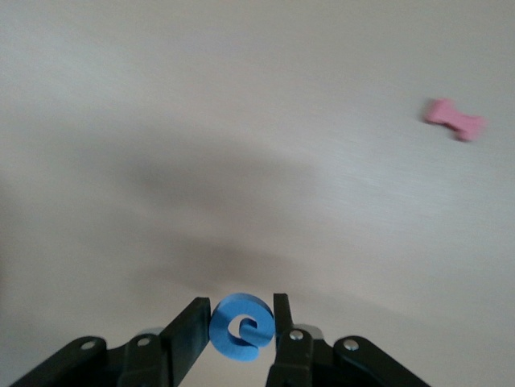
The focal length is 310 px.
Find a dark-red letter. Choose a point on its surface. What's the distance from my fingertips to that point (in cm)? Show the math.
Where the fingertips would meet: pixel (238, 308), depth ≈ 16.4 cm
Dark-red letter: pixel (455, 120), depth ≈ 20.0 cm
Ahead = object depth - fingertip depth = 20.0 - 16.4 = 3.6 cm
Right of the fingertips ≈ 13.8 cm
Down from the fingertips ≈ -10.8 cm
Total distance = sqrt(ahead^2 + right^2 + down^2) = sqrt(3.6^2 + 13.8^2 + (-10.8)^2) = 17.9 cm
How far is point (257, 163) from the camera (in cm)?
21.3
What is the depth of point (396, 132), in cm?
20.6
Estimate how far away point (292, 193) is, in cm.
21.3
